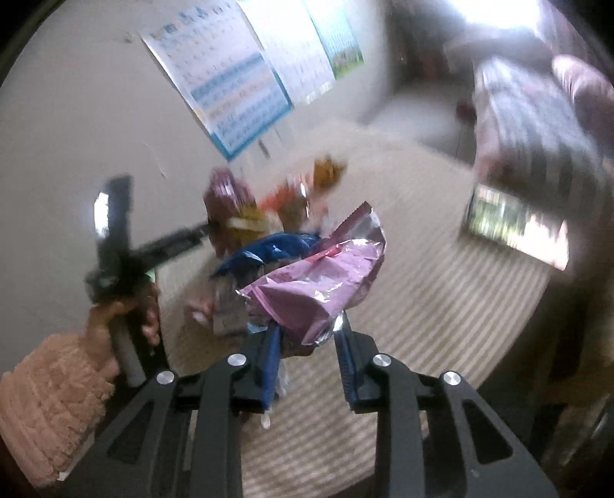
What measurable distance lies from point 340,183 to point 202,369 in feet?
1.14

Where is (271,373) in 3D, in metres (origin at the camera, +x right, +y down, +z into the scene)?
(-0.013, 0.042, 0.080)

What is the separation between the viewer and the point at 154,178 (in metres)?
0.55

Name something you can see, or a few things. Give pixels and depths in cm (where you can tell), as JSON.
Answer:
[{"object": "blue wrapper", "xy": [268, 249], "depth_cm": 22.0}, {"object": "pink foil bag", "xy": [322, 283], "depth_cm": 11.7}, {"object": "phone", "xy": [515, 226]}]

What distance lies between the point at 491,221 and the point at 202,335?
412 millimetres

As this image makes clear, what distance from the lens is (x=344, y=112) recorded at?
1121 mm

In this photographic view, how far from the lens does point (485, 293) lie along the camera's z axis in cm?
19.5

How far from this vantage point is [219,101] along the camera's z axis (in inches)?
24.10

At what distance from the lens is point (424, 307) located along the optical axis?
0.714 feet

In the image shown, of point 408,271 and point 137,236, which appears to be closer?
point 408,271

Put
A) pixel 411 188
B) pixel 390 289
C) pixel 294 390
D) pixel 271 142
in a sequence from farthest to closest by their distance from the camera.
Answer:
pixel 271 142
pixel 411 188
pixel 390 289
pixel 294 390

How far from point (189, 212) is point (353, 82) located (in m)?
1.18

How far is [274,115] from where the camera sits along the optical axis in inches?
31.57

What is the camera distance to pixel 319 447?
0.17 metres

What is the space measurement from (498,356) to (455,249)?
13.3 cm

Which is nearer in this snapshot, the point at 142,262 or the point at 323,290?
the point at 323,290

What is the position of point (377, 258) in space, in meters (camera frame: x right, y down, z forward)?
(0.040, -0.001, 0.133)

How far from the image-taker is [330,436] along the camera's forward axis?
0.585 ft
